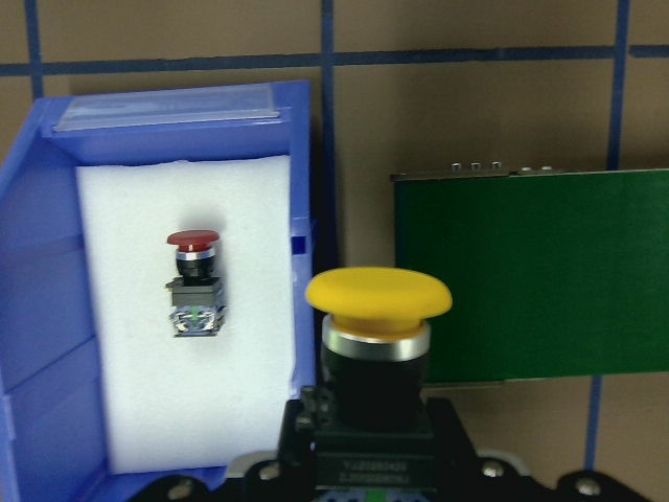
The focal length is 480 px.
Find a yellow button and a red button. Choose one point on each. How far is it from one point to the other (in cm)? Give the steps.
Yellow button: at (370, 300), depth ~ 13.8 cm
Red button: at (189, 241), depth ~ 35.2 cm
Difference in the image plane ~ 11.9 cm
Depth difference = 35.2 - 13.8 = 21.4 cm
Distance = sqrt(difference in the image plane**2 + depth difference**2) = sqrt(11.9**2 + 21.4**2) = 24.5 cm
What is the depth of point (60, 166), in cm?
36.0
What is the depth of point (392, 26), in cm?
39.3
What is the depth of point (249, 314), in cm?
39.6
